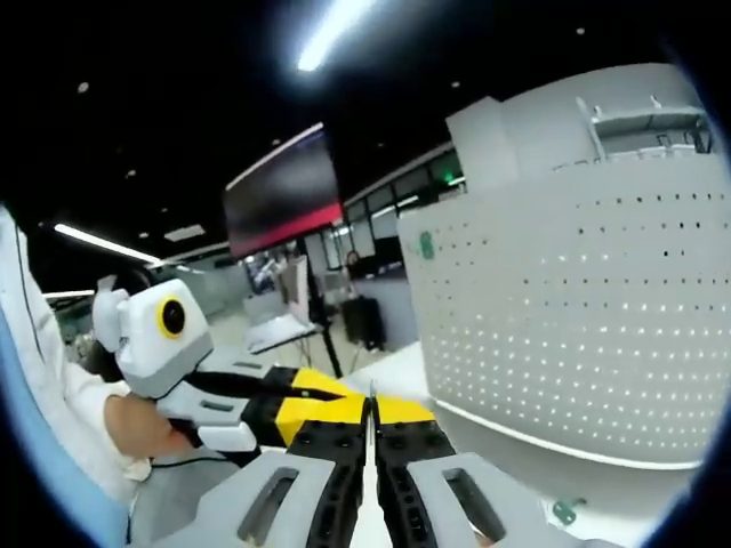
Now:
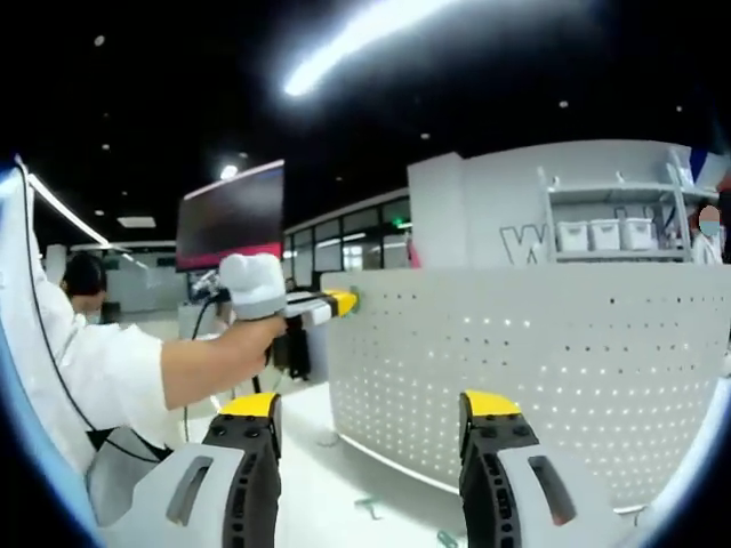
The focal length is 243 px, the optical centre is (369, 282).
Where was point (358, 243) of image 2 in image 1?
[413, 207]
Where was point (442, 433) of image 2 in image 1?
[560, 380]
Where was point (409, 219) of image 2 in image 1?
[460, 173]
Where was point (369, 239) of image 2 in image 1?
[423, 201]
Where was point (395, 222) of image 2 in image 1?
[446, 178]
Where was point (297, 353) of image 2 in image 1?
[372, 319]
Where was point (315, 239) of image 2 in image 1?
[369, 210]
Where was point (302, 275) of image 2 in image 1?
[363, 246]
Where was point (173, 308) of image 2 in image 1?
[239, 304]
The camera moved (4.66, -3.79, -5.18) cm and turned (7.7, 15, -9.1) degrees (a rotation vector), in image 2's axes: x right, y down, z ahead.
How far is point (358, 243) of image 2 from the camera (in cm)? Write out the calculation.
Match in image 1: (413, 207)
Lens distortion: small
Without the rotation = (413, 207) rotated by (-7.7, -15, 9.1) degrees = (357, 245)
Disparity in y = 245 - 243 = 2 px, too small to triangulate
Depth by eye ~ 450.3 cm
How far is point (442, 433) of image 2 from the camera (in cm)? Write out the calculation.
Match in image 1: (560, 380)
Lens distortion: too large to triangulate
Depth by eye ~ 30.0 cm
